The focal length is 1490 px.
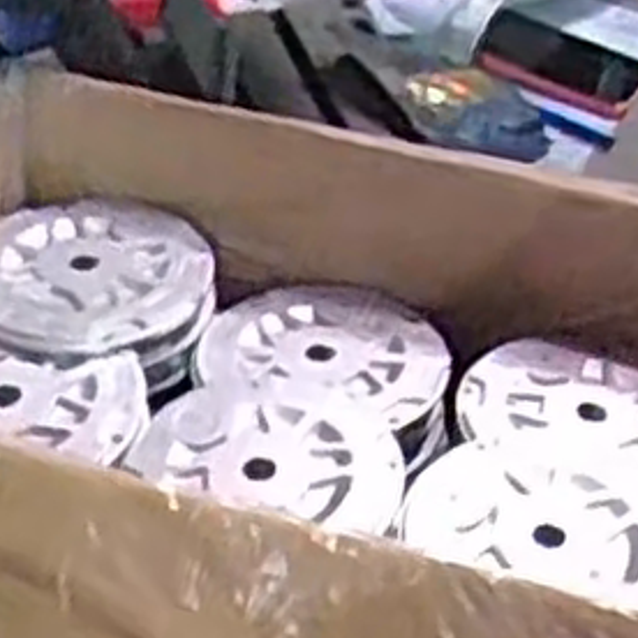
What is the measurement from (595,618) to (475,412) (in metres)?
0.19

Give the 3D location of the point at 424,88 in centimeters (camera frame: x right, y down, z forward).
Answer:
(7.5, -16.4, 108.1)

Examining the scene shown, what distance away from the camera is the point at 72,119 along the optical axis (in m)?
0.86

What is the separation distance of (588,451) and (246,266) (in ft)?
0.81

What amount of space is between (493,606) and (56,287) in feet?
1.09

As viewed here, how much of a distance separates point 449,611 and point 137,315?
26.6cm

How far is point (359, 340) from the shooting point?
0.82m

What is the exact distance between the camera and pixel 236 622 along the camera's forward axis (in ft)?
2.04

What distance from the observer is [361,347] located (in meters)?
0.81

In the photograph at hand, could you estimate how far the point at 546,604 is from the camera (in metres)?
0.59

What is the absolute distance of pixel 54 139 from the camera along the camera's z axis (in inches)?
34.62

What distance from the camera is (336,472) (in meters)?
0.73

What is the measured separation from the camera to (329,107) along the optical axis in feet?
3.56

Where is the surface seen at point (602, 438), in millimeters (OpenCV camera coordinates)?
(144, 61, 754)

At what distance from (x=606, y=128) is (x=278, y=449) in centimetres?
53.1

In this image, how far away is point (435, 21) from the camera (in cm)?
120.9

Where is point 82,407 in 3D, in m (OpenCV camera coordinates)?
(-0.120, 0.045, 0.755)
